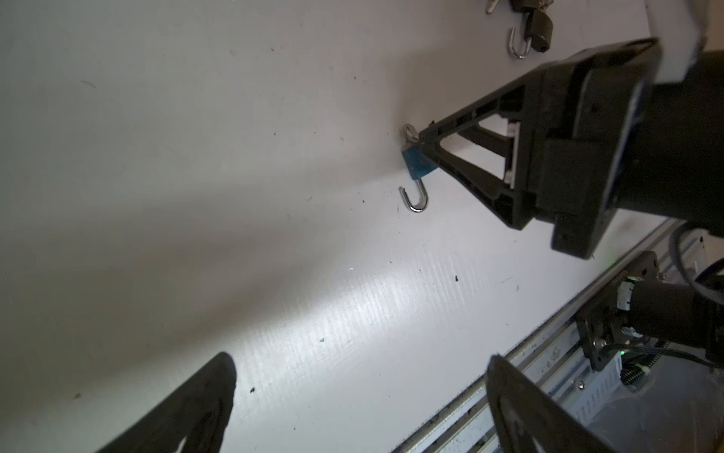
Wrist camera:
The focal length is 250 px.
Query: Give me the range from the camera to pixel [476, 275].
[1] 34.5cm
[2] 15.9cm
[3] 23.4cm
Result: [3]
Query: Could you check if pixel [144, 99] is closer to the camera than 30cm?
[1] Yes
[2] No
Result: [1]
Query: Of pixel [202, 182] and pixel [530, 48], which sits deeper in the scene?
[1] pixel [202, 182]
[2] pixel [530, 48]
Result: [2]
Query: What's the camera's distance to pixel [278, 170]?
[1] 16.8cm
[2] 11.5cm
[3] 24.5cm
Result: [1]
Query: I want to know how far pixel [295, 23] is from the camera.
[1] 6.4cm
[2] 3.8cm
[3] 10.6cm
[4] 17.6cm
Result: [4]
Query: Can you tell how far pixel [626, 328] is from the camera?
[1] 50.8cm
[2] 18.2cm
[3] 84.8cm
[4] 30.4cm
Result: [4]
